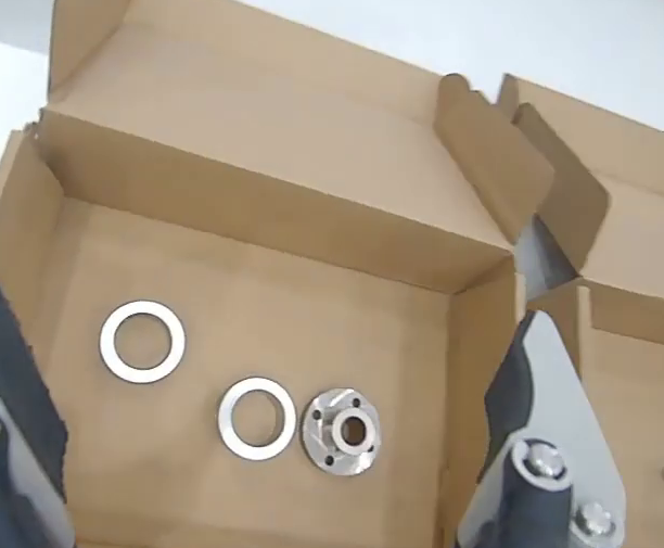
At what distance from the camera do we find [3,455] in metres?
0.070

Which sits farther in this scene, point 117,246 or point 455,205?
point 455,205

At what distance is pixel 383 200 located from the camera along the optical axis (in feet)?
1.121

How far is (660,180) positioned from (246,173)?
1.659 feet

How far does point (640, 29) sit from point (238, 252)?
2100 mm

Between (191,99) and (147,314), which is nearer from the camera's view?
(147,314)

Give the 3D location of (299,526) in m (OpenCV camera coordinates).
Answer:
(-0.019, 0.159, 0.319)

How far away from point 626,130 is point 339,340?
42.0 cm

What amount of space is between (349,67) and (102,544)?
456 mm

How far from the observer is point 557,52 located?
1.707 meters

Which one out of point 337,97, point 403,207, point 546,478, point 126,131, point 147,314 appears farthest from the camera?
point 337,97

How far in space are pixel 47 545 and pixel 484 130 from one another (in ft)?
1.454

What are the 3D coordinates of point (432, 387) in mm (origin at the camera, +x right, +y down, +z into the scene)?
(71, 82, 382)

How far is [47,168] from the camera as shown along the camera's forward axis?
0.934 feet

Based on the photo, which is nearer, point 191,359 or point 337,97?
point 191,359

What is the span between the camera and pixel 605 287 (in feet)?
1.287

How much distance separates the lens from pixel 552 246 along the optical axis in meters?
0.468

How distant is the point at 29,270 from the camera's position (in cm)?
28.0

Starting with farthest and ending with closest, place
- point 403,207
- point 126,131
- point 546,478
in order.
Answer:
point 403,207
point 126,131
point 546,478

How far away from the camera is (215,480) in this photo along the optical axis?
307 mm

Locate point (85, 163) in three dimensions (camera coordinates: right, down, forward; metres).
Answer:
(-0.149, -0.068, 0.298)

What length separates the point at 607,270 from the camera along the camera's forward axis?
0.404 metres

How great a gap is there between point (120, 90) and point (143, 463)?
0.234 meters
